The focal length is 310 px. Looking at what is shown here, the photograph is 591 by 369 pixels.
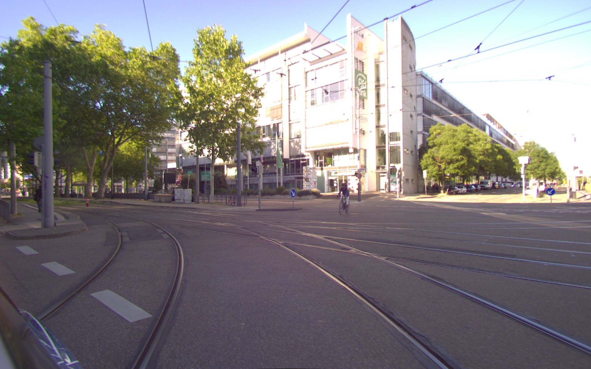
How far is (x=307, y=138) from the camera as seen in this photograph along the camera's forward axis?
49469mm

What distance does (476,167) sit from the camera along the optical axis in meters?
53.3

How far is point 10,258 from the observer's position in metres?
7.84

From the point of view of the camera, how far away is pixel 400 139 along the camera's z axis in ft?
143

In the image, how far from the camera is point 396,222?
598 inches

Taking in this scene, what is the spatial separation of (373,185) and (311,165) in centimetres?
1036

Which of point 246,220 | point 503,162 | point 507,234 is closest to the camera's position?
point 507,234

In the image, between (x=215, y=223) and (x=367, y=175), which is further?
(x=367, y=175)

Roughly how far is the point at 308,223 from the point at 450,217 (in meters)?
8.69

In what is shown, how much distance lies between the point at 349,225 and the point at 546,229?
24.4 ft

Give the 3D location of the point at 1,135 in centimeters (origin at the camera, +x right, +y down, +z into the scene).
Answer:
(-1614, -262, 1713)

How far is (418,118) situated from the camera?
2145 inches

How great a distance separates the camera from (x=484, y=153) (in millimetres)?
53120

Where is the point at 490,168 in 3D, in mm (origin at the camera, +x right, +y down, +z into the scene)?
(35276, -2580, 54379)

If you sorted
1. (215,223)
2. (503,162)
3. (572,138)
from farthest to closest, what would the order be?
(503,162) > (572,138) > (215,223)

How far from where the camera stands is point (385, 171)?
158 feet

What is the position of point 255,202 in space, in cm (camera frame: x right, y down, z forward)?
(-531, 275, 4608)

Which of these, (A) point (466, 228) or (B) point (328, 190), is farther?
(B) point (328, 190)

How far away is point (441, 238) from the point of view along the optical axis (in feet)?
32.3

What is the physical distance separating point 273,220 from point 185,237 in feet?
23.3

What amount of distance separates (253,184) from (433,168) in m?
32.5

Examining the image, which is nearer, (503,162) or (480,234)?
(480,234)

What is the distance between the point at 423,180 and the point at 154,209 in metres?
43.8
